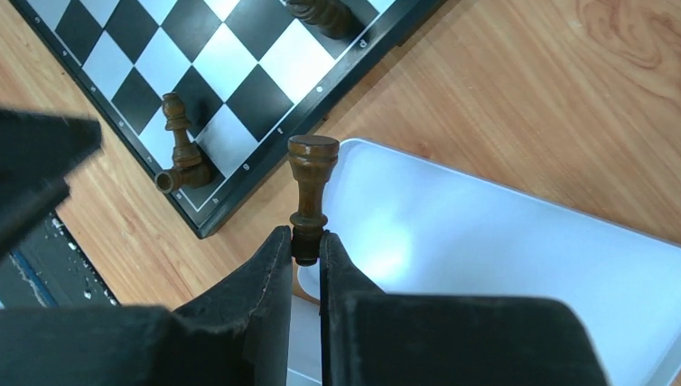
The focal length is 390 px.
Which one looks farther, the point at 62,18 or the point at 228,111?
the point at 62,18

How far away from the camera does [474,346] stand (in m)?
0.032

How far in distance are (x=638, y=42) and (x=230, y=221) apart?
237 mm

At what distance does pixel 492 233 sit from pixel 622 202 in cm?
6.0

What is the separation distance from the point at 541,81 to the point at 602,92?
2.7 centimetres

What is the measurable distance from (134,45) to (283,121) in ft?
0.368

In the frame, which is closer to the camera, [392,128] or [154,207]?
[392,128]

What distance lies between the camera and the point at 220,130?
0.228 metres

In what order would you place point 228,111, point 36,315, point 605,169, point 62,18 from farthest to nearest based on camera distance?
point 62,18, point 228,111, point 605,169, point 36,315

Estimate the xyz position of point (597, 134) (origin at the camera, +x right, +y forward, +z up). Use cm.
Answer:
(12.1, 18.8, 2.8)

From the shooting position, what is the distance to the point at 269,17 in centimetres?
20.6

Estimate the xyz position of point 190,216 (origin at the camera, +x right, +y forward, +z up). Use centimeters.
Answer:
(-9.8, 24.7, -1.5)

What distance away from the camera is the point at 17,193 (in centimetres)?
11.6

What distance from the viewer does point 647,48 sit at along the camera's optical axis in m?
0.177

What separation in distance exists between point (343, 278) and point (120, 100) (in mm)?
225

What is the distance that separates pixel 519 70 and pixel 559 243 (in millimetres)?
88

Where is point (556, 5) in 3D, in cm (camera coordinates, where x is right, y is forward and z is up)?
(10.0, 18.3, 8.7)

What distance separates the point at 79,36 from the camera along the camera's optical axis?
24.6 cm

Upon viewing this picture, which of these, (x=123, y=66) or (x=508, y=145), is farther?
(x=123, y=66)

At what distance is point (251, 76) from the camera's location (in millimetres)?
215

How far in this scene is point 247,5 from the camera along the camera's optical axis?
208 millimetres

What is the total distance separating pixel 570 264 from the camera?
7.85 inches

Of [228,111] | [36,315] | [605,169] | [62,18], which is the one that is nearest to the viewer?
[36,315]
